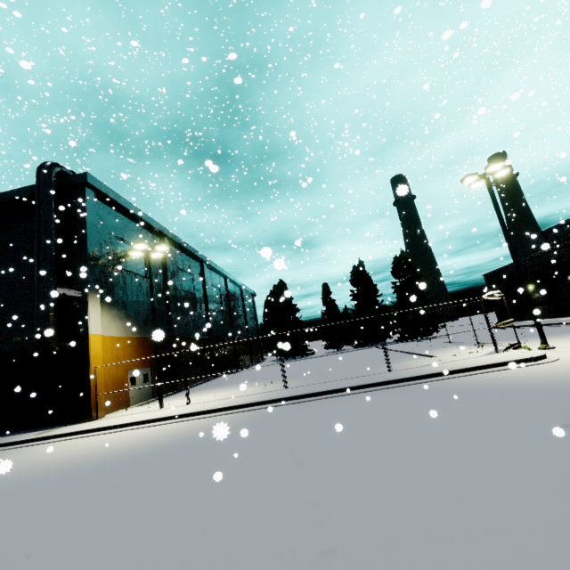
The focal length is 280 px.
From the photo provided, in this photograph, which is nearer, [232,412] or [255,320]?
[232,412]

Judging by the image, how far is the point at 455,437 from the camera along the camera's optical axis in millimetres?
6148

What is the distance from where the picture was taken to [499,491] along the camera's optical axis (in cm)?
411

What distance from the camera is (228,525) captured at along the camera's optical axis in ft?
14.6

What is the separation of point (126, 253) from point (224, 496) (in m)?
22.5

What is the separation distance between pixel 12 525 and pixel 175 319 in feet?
75.0

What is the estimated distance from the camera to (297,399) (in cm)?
1294

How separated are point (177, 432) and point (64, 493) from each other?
4418 millimetres

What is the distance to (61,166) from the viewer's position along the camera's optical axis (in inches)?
757

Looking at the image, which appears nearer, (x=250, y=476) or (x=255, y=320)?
(x=250, y=476)

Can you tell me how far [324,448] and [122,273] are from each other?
20984mm

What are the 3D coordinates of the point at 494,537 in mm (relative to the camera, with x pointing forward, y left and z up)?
(3287, -2419, -2912)

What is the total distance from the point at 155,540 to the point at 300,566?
2503 mm

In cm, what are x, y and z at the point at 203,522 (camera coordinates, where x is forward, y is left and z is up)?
(463, 132, -386)

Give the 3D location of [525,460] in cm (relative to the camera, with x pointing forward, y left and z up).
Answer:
(479, -405, -294)

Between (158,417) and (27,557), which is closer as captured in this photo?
(27,557)

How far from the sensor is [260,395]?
14.6 meters

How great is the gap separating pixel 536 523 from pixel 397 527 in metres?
1.59

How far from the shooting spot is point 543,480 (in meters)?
4.17

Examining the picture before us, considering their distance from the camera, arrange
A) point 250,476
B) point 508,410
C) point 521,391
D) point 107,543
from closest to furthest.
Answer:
1. point 107,543
2. point 250,476
3. point 508,410
4. point 521,391

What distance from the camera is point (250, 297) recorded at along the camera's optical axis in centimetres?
6694

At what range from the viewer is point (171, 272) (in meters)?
29.1

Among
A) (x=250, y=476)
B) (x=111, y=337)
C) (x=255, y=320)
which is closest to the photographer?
(x=250, y=476)
